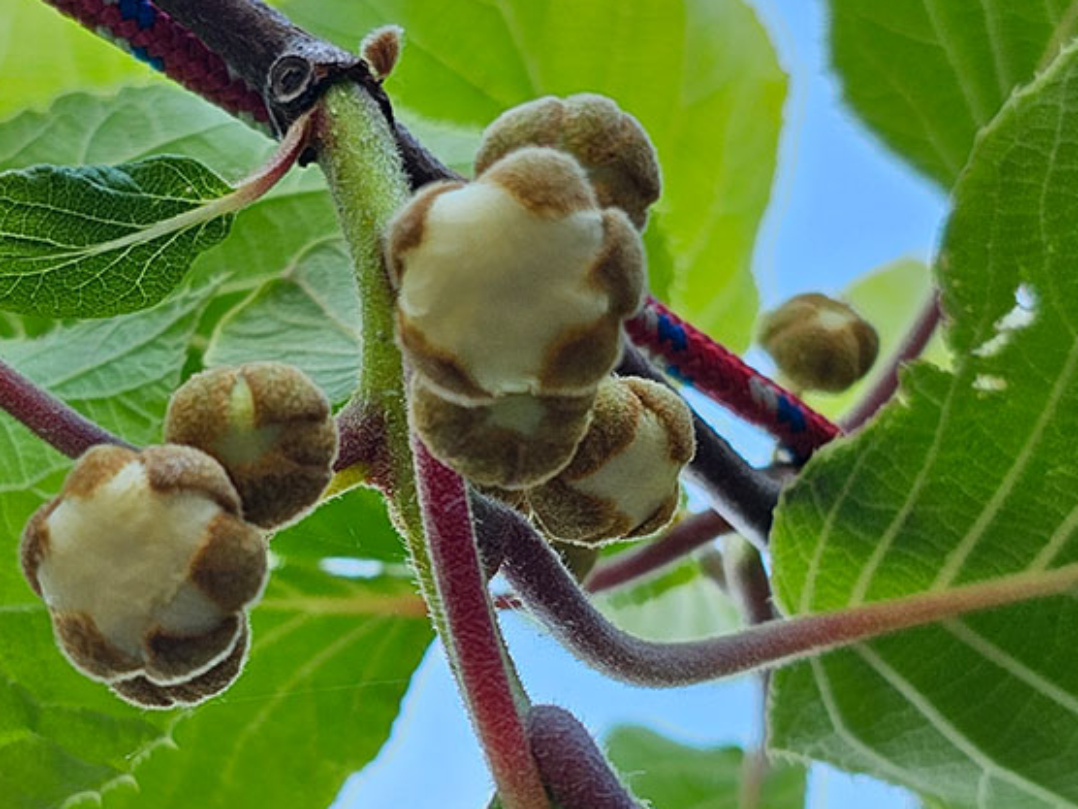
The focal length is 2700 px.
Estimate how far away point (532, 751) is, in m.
0.197
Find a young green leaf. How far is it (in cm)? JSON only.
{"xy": [76, 235], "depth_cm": 19.8}
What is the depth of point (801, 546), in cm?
24.7
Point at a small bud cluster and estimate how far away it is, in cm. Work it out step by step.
Location: (541, 323)
Edge pixels: (514, 109), (569, 540)
Span in the image = sqrt((569 - 514)^2 + (540 - 109)^2) = 434 px
Real span: about 2.7 cm
Distance = focal length * real span / span in the image = 2700 * 2.7 / 434 = 16.8 cm
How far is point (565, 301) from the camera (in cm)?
16.4
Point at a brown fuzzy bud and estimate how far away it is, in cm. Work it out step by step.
Location: (512, 280)
Edge pixels: (396, 321), (638, 241)
Span in the image = sqrt((638 - 396)^2 + (321 - 241)^2) = 255 px
Real span: about 1.6 cm
Distance = focal length * real span / span in the image = 2700 * 1.6 / 255 = 16.9 cm
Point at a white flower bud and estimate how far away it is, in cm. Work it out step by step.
Location: (621, 466)
Edge pixels: (567, 540), (673, 392)
Span in the image = sqrt((673 - 567)^2 + (540 - 392)^2) = 182 px
Real span: about 1.3 cm
Distance = focal length * real span / span in the image = 2700 * 1.3 / 182 = 19.3 cm
